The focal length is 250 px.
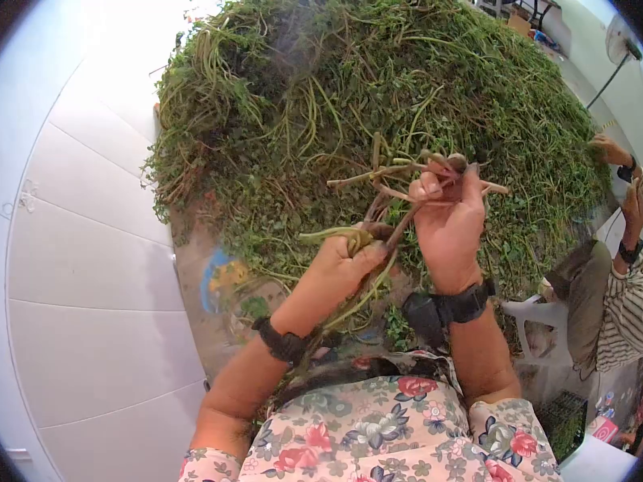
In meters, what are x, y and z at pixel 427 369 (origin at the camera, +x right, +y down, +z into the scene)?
(0.157, 0.189, 0.306)

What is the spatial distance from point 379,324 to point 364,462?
0.251 m

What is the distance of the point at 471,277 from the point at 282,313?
19.9 centimetres

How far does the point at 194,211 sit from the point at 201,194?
0.042 metres

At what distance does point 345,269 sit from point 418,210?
10.2 centimetres

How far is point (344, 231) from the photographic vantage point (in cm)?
27.1

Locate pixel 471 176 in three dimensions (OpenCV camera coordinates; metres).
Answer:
(0.152, -0.067, 0.211)

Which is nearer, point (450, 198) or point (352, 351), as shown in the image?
point (450, 198)

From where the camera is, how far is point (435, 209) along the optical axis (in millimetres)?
243

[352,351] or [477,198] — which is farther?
[352,351]

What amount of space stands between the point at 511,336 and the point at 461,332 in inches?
44.35

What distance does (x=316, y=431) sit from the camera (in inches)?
7.52

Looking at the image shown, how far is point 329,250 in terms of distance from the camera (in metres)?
0.253

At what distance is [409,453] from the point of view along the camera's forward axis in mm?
144

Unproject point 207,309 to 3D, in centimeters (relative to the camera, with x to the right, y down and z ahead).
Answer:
(-22.6, 13.4, 44.0)

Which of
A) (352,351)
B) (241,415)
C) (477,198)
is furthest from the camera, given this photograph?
(352,351)

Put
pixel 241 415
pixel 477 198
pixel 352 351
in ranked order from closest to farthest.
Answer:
pixel 477 198 < pixel 241 415 < pixel 352 351

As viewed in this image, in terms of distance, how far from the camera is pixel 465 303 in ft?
0.739

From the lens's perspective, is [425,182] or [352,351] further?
[352,351]

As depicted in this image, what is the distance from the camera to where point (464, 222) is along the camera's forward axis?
209mm

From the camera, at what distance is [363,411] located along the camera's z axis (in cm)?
21.6

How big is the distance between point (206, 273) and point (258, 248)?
0.416ft

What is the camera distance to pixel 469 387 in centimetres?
22.3
